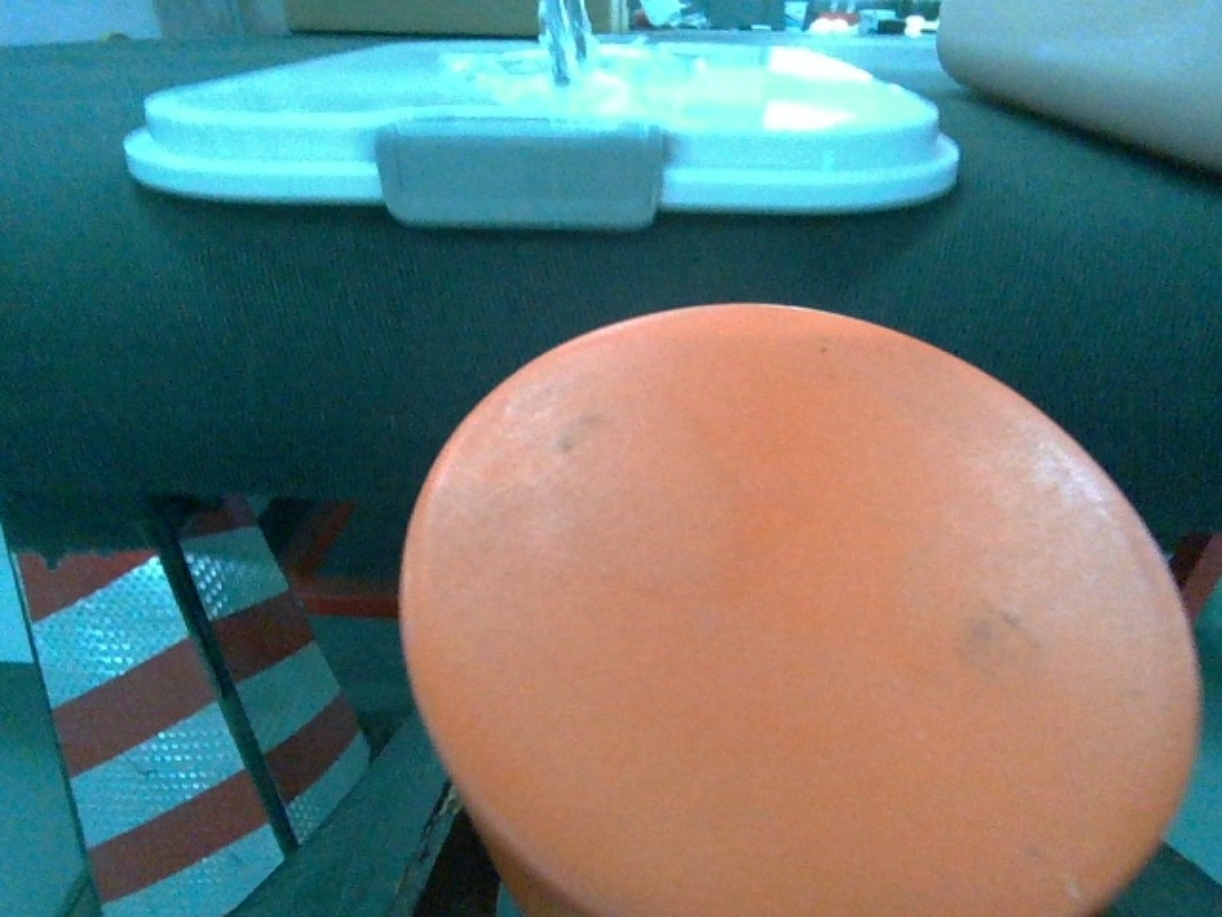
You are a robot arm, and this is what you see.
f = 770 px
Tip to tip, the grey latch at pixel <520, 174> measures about 6 centimeters.
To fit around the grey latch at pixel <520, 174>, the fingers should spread 2 centimeters.
